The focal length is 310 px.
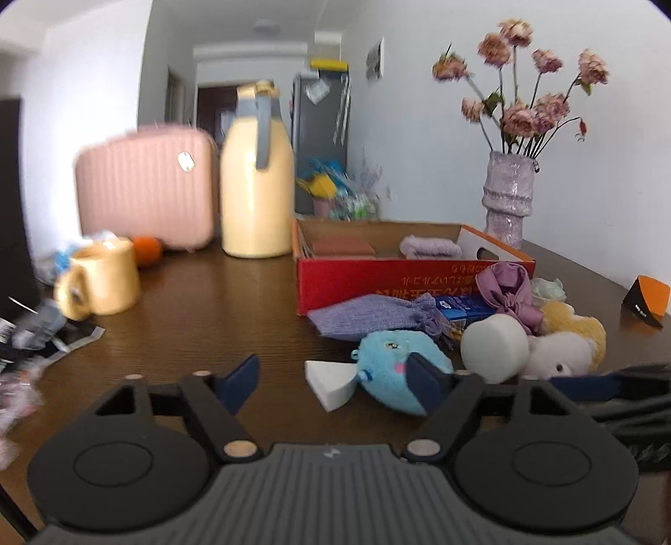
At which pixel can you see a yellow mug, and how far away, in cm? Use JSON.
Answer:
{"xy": [101, 279], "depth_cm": 30.7}

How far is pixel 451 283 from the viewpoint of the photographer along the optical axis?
358 mm

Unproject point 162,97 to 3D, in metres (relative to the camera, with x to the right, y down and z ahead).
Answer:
(-1.792, -1.913, 2.501)

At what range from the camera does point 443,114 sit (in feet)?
4.170

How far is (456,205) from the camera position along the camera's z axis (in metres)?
1.266

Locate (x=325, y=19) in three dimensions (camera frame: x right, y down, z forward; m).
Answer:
(-0.088, -2.840, 2.516)

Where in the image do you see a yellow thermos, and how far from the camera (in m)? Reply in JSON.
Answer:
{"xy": [256, 176], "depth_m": 0.488}

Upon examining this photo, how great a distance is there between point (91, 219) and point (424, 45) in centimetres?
171.0

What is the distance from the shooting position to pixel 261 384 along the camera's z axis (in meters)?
0.245

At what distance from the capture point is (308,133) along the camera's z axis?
9.299 ft

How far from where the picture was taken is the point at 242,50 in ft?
11.132

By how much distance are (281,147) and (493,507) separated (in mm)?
545

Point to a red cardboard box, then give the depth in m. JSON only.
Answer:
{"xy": [378, 283], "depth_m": 0.345}

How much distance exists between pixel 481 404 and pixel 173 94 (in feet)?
14.124

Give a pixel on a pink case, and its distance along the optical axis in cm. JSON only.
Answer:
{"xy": [147, 189], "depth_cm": 48.4}

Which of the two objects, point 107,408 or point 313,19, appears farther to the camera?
point 313,19

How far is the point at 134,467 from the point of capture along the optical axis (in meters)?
0.046

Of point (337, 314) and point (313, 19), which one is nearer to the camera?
point (337, 314)

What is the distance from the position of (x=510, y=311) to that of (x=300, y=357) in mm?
206

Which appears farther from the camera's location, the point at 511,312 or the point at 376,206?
the point at 376,206

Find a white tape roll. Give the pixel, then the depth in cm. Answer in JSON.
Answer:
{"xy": [495, 348], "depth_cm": 22.9}

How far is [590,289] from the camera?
1.535 feet

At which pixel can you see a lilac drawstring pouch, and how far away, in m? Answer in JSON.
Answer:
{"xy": [369, 319], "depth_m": 0.275}
